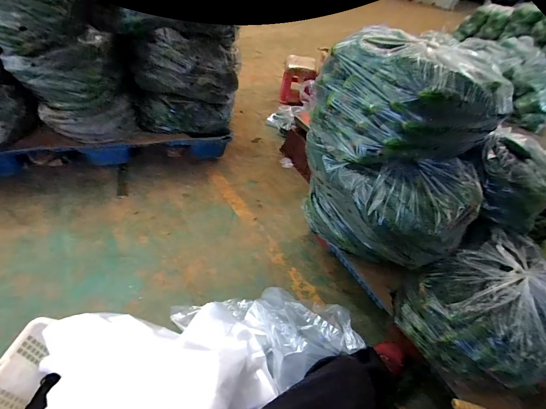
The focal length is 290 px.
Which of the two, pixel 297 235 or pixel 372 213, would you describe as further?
pixel 297 235

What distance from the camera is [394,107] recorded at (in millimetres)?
612

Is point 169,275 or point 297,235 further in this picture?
point 297,235

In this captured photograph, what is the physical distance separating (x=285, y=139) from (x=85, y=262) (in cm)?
125.8

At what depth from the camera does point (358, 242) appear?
90.0 cm

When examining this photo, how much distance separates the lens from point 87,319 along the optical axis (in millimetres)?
734

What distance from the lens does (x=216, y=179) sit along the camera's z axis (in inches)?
61.82

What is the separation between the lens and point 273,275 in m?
1.124

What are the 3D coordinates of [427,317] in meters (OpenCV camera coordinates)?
(0.395, 0.290, 0.735)

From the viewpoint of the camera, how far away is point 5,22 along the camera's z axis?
3.216 ft

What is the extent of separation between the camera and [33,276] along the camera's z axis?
1.008 m

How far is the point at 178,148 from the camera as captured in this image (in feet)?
4.720

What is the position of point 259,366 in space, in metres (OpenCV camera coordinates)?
(-0.037, 0.434, 0.772)

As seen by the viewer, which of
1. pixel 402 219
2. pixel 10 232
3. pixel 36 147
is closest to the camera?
pixel 402 219

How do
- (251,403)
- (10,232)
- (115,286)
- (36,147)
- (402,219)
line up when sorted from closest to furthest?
(402,219) < (251,403) < (115,286) < (10,232) < (36,147)

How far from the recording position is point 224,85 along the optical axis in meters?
1.374

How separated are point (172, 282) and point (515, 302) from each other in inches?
39.63

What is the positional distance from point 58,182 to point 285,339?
1.288 metres

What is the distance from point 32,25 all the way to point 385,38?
1126 millimetres

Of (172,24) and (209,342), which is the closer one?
(209,342)

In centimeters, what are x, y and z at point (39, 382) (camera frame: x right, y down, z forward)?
(-58.8, 45.0, 73.4)

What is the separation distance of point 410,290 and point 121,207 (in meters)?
1.165

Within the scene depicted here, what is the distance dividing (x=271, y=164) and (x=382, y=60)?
105.6 centimetres
